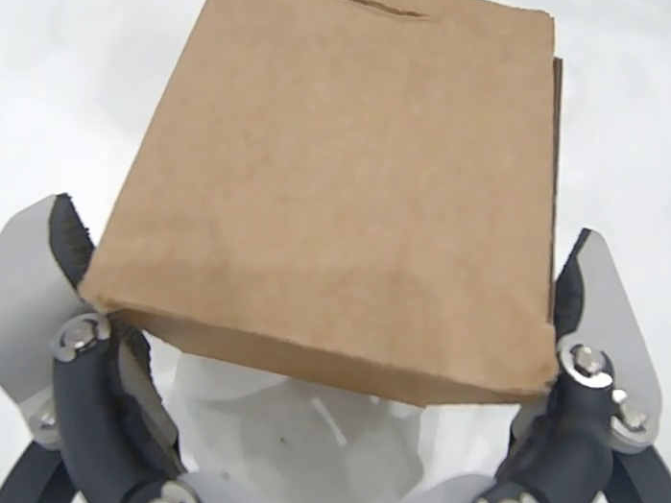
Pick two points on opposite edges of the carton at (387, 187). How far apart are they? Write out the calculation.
Actual size ≈ 8.4 cm
Endpoints: (149, 127), (553, 229)
Size in the image = √((553 − 149)² + (229 − 127)²) = 417 px
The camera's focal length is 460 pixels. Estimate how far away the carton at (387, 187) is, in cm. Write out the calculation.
Distance = focal length × actual size / size in the image = 460 × 8.4 / 417 = 9.3 cm
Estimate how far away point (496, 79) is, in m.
0.105
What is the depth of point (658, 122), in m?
0.208
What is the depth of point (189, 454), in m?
0.134
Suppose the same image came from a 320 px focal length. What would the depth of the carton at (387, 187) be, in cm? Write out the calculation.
Distance = focal length × actual size / size in the image = 320 × 8.4 / 417 = 6.4 cm
